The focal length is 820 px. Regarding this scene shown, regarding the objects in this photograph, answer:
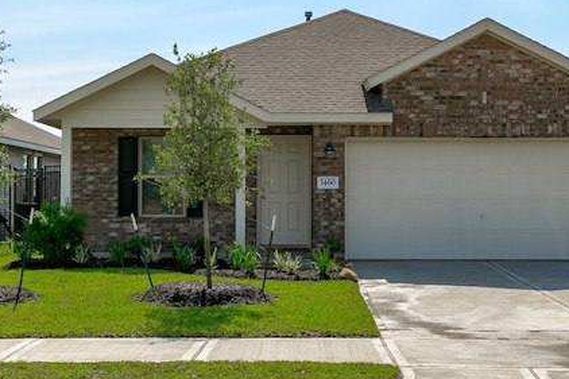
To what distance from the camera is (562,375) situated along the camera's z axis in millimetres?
7085

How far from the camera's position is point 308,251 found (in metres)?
16.1

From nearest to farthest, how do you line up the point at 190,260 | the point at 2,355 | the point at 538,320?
the point at 2,355 < the point at 538,320 < the point at 190,260

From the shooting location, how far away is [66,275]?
13.3 meters

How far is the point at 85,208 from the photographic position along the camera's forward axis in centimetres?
1556

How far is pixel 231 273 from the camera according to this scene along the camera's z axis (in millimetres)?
13257

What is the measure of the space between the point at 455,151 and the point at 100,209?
22.2 feet

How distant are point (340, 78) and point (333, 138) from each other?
2177 millimetres

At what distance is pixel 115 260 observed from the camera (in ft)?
48.1

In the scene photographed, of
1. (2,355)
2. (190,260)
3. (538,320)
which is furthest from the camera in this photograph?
(190,260)

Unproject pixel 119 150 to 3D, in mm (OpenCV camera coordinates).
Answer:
(-3124, -745, 15567)

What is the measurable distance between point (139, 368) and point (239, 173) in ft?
14.7

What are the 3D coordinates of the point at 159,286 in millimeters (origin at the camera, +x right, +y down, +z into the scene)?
(-1700, 1322, 11299)

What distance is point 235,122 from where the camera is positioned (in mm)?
11532

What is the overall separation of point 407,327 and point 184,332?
2.52 meters

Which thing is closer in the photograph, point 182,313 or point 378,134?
point 182,313

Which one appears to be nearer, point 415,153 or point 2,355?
point 2,355

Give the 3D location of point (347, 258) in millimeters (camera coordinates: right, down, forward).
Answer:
(1179, 1288, 15372)

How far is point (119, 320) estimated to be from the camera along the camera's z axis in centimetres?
940

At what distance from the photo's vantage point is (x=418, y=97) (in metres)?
15.1

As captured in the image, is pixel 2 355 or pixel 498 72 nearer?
pixel 2 355

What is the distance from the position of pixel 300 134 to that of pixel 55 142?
52.4 feet

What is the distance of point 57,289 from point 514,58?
9.04 m
